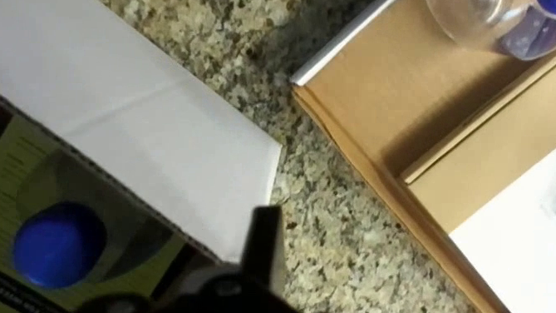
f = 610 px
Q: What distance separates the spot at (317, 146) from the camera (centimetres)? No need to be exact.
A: The depth is 45 cm.
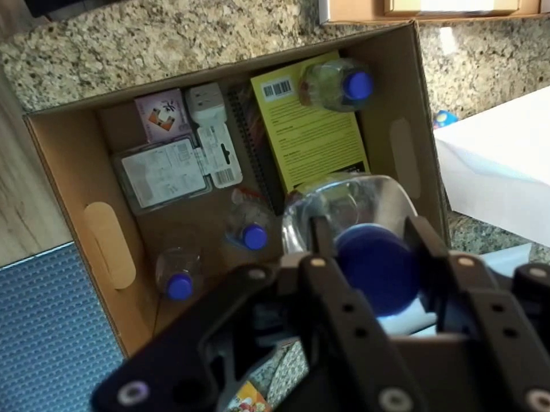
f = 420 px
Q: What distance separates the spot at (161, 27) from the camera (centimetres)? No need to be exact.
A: The depth is 61 cm.
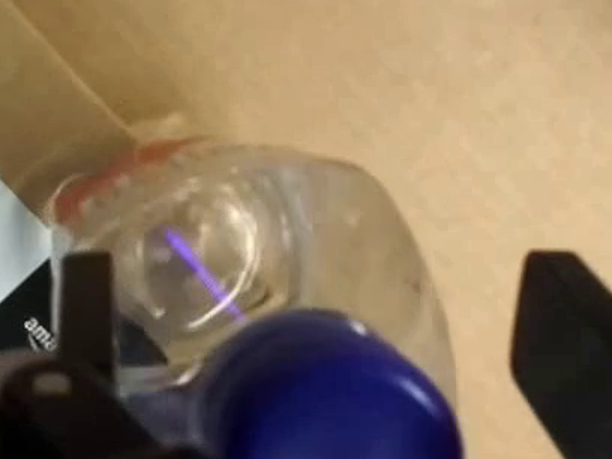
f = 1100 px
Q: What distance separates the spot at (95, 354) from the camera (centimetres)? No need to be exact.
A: The depth is 13 cm.
